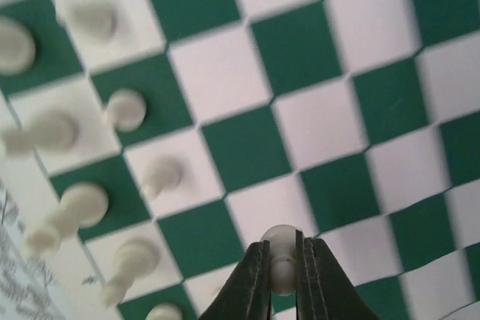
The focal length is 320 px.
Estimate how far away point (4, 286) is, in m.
0.158
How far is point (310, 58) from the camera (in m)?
0.147
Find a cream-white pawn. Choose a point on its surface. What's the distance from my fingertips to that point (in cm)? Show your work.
Where the fingertips would meet: at (288, 258), depth ≈ 9.5 cm
Cream-white pawn: at (136, 257), depth ≈ 15.1 cm
Ahead = object depth − fingertip depth = 15.1 − 9.5 = 5.6 cm
Right of the fingertips ≈ -7.2 cm
Down from the fingertips ≈ 2.0 cm
Straight-line distance = √(ahead² + right² + down²) = √(5.6² + (-7.2)² + 2.0²) = 9.3 cm
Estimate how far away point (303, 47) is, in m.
0.146
